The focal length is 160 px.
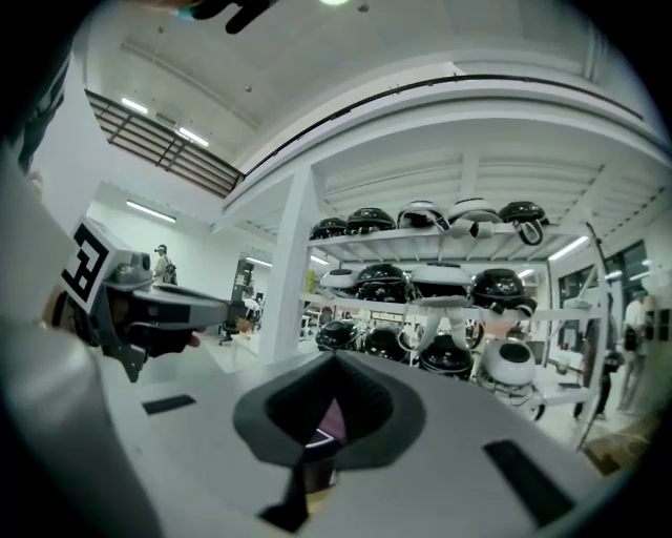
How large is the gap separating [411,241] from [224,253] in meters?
4.595

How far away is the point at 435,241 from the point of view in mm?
903

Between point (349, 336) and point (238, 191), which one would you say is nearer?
point (349, 336)

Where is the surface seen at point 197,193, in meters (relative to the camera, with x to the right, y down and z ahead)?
(-2.752, -1.535, 2.351)

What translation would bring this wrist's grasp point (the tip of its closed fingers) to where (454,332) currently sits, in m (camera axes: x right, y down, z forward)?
(0.534, 0.223, 0.488)

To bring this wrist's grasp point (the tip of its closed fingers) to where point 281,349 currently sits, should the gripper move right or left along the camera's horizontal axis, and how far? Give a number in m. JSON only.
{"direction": "left", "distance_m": 0.408}

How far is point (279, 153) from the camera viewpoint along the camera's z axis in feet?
5.282

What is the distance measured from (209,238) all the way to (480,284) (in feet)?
16.673

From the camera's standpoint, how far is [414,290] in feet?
2.682

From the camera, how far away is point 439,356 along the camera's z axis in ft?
2.255

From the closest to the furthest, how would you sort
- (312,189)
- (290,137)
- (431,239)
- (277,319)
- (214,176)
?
1. (431,239)
2. (277,319)
3. (312,189)
4. (214,176)
5. (290,137)

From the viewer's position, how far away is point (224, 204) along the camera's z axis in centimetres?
266.4

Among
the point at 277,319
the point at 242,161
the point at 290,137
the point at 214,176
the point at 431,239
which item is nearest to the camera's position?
the point at 431,239

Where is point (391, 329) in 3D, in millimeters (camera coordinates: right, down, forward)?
(364, 391, 1004)

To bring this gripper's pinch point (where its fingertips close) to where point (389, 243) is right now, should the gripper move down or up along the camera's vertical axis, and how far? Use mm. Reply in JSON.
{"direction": "up", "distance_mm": 248}

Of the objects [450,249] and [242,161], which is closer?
[450,249]

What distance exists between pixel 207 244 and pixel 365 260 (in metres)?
4.188

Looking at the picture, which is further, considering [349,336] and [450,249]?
[349,336]

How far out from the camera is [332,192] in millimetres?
2094

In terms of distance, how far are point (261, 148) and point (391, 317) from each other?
658.2 cm

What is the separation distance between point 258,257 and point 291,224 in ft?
14.116

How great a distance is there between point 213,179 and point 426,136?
3716 millimetres

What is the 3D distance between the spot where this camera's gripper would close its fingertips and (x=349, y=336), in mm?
1161

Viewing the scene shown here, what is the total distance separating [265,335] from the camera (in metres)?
1.131

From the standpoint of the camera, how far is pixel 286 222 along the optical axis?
129.9cm

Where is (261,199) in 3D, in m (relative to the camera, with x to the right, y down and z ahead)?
(-1.033, -0.994, 1.953)

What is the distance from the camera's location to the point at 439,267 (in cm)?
68.5
